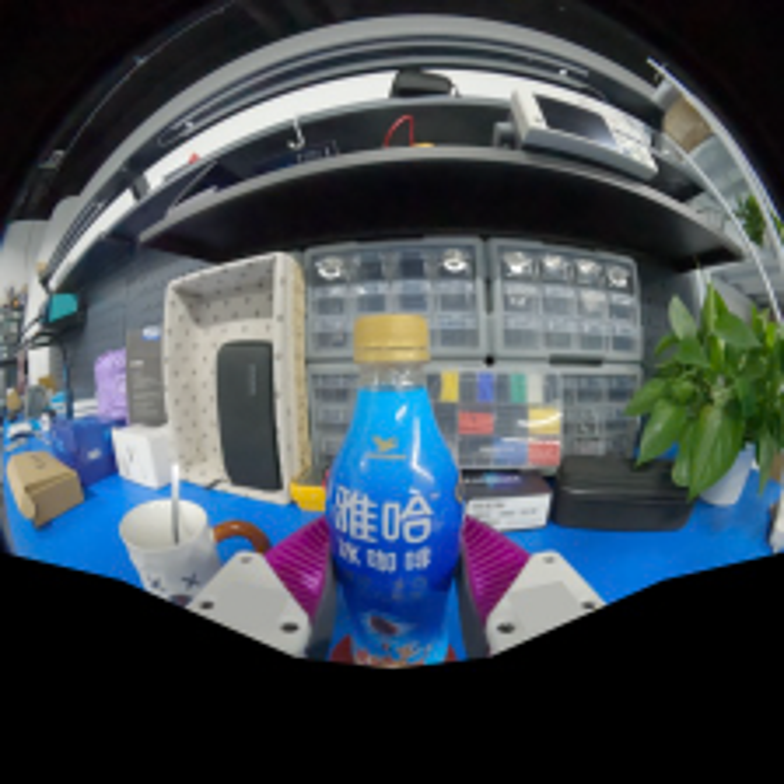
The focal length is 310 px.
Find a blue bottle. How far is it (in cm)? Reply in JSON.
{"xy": [393, 519], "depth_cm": 9.2}
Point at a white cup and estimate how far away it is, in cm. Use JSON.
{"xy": [166, 540], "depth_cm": 18.2}
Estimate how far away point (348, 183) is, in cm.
33.0
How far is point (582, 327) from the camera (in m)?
0.40
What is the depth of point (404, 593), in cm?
9.5
